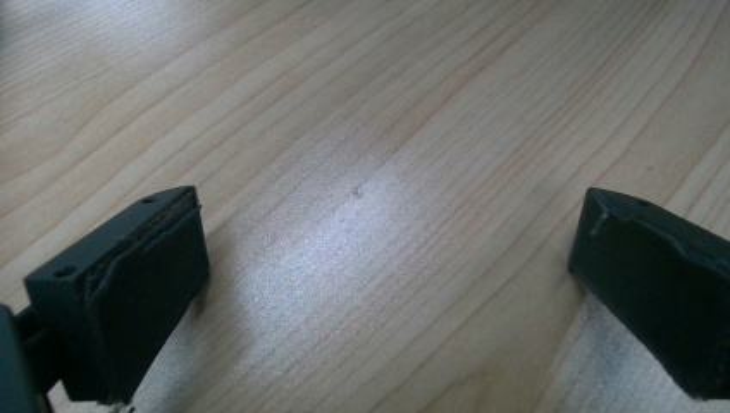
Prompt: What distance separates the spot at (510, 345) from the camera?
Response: 91mm

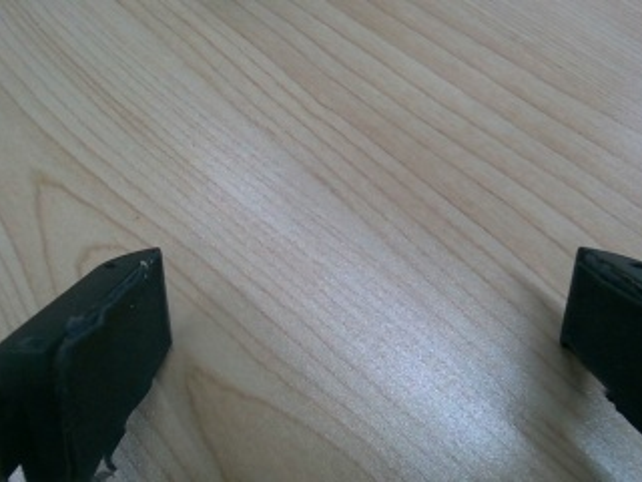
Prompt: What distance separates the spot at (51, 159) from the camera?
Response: 126mm

